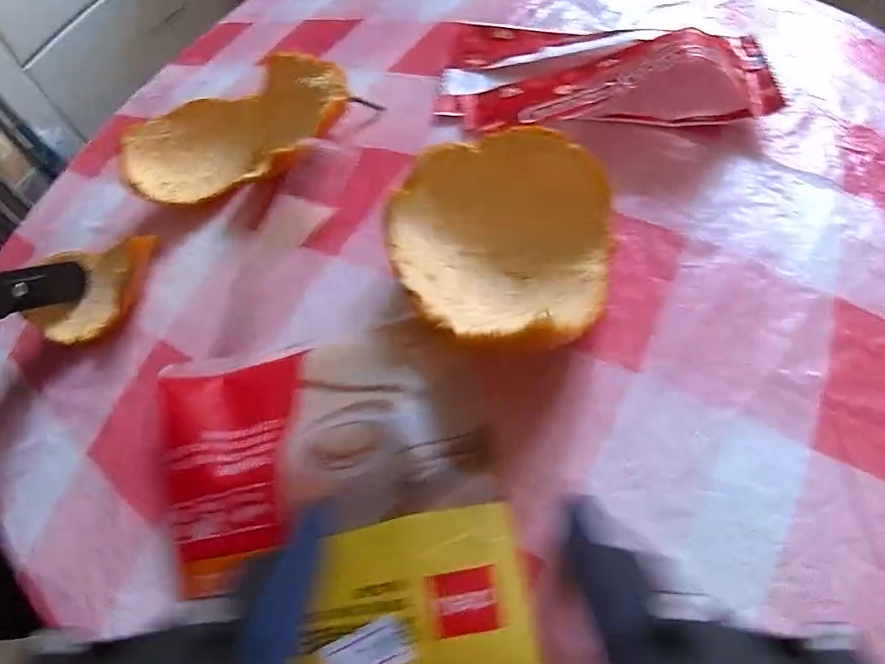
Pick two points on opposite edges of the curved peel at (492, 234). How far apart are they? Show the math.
Physical size: about 6.7 cm
Edge pixels: (385, 234), (612, 234)
Size in the image = 612 - 385 = 227 px
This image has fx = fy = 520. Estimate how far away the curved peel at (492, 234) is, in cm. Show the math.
Depth = focal length * physical size / size in the image = 520 * 6.7 / 227 = 15.3 cm
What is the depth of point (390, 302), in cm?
16.8
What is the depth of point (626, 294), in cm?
15.2
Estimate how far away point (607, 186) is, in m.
0.139
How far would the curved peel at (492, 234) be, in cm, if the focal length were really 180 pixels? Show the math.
Depth = focal length * physical size / size in the image = 180 * 6.7 / 227 = 5.3 cm
